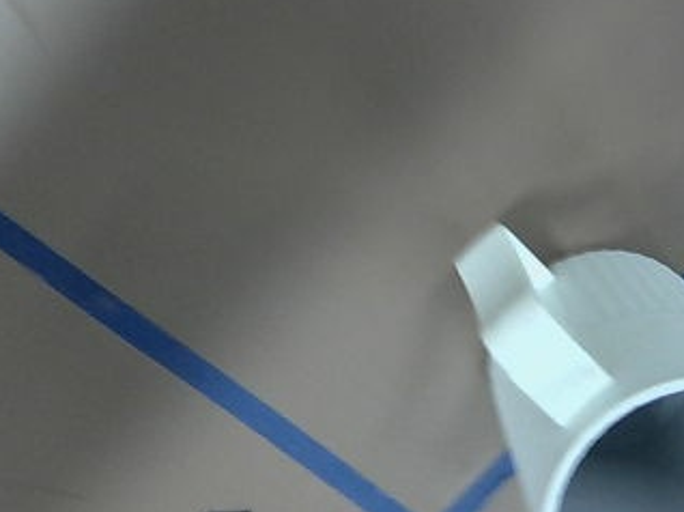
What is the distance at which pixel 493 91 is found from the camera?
0.32 meters

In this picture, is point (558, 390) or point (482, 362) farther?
point (482, 362)

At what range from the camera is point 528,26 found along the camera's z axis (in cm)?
31.2

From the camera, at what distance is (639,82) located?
31.8cm

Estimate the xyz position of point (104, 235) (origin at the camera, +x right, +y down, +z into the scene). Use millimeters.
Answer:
(-76, -7, 336)

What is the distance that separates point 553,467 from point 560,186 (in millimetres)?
107

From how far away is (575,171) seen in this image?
1.078 ft

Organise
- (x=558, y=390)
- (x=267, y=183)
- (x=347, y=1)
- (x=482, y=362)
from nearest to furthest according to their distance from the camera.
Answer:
(x=558, y=390) < (x=347, y=1) < (x=267, y=183) < (x=482, y=362)

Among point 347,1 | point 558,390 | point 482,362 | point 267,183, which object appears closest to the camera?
point 558,390

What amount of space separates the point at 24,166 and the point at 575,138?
0.18m

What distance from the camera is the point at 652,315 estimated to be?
0.29m

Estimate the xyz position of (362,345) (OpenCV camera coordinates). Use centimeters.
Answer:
(0.7, 3.1, 35.0)

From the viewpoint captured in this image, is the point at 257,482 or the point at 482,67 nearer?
the point at 482,67

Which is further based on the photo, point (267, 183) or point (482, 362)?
point (482, 362)

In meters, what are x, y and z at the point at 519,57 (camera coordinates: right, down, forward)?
(0.057, -0.064, 0.315)

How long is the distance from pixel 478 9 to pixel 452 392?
13.5cm

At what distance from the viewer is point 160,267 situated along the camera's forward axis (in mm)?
340

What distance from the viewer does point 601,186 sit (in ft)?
1.08

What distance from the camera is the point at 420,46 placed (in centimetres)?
31.4

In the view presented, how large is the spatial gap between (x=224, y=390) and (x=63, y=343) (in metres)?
0.06

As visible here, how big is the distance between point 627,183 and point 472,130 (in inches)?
2.25

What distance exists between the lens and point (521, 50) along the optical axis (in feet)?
1.03

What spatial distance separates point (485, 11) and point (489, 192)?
6.1 centimetres
